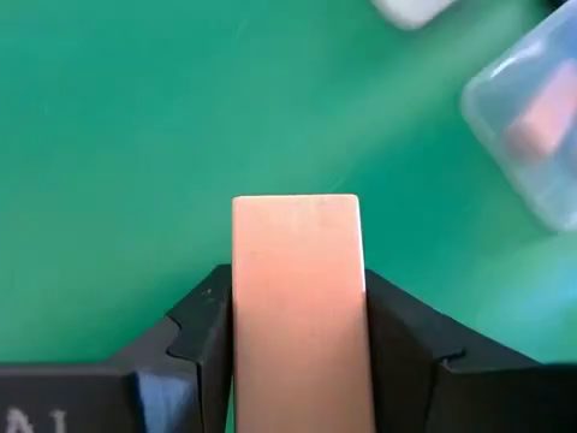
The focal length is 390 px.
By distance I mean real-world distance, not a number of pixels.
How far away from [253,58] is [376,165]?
8.8 cm

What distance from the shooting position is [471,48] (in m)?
0.307

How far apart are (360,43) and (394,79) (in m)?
0.031

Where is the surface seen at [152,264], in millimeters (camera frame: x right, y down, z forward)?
(-52, 18, 144)

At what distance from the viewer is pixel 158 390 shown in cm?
4.5

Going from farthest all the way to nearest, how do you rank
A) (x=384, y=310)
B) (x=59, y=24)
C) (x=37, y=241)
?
1. (x=59, y=24)
2. (x=37, y=241)
3. (x=384, y=310)

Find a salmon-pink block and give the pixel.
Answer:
(298, 301)

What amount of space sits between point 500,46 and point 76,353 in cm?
36.7

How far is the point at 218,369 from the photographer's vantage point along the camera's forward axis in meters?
0.074

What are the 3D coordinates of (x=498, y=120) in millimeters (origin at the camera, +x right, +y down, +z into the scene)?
(134, -61, 262)

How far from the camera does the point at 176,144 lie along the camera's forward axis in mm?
165

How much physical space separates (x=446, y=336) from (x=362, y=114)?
0.178 m

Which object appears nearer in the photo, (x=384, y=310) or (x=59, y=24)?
(x=384, y=310)

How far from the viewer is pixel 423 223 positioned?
222 millimetres

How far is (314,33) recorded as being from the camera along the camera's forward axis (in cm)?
23.0

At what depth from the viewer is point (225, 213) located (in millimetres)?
166

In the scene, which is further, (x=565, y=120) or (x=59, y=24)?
(x=565, y=120)

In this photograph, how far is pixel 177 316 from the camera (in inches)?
2.87
